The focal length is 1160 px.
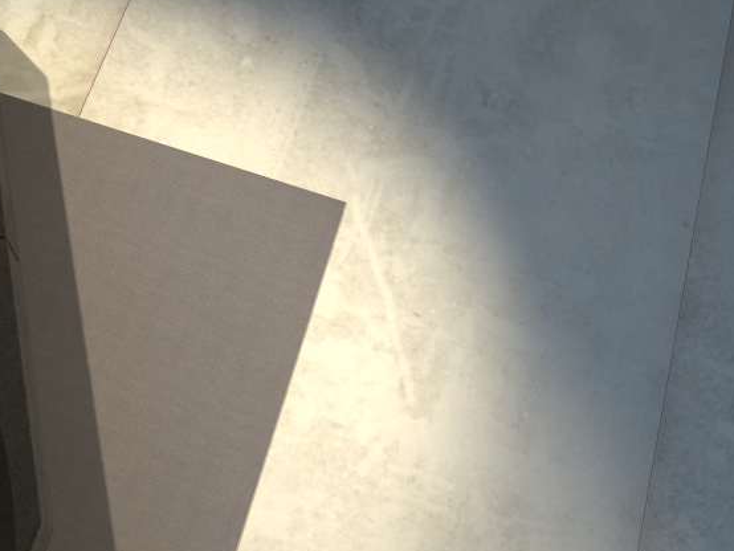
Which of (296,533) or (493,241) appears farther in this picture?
(493,241)

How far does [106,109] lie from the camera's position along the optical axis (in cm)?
643

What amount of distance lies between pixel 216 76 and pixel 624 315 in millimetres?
2619

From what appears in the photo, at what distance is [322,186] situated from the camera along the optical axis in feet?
21.2

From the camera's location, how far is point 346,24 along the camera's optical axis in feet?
22.1

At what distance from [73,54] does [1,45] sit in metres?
0.41

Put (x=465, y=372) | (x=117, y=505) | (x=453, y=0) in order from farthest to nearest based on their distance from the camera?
(x=453, y=0)
(x=465, y=372)
(x=117, y=505)

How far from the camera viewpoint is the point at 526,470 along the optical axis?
615 centimetres

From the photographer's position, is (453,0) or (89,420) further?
(453,0)

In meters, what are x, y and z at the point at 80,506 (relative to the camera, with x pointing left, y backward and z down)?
(1.40, -5.85, 1.11)

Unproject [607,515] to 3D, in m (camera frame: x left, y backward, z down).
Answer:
(-1.20, -6.14, 1.18)

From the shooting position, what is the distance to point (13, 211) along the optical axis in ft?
20.3

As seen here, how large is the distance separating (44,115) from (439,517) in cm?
300

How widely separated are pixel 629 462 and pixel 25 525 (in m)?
3.00

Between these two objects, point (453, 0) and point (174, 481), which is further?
point (453, 0)

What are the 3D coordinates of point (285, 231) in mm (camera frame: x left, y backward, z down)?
(443, -6343, -243)

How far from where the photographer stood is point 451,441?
20.2ft

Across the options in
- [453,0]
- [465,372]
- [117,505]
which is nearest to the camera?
[117,505]

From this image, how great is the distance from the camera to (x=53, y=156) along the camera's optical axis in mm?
6303

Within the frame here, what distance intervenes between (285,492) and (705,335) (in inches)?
94.3

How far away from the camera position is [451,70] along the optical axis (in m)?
6.73

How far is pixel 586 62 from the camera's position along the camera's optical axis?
685 cm

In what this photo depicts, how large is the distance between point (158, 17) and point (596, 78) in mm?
2606
